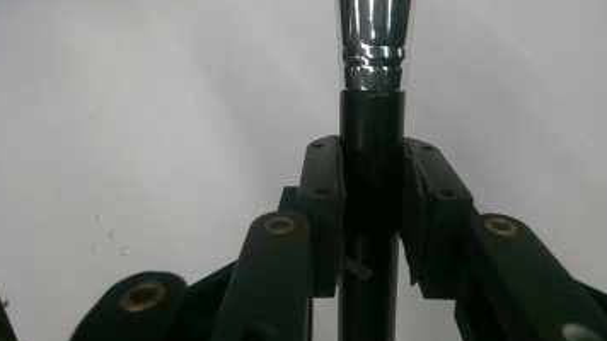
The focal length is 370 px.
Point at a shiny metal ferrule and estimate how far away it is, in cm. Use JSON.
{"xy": [374, 14], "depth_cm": 7.3}
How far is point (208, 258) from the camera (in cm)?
16.9
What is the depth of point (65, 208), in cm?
18.0
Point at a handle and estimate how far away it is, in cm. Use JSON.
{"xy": [370, 212], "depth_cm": 8.4}
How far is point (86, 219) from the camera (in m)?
0.178
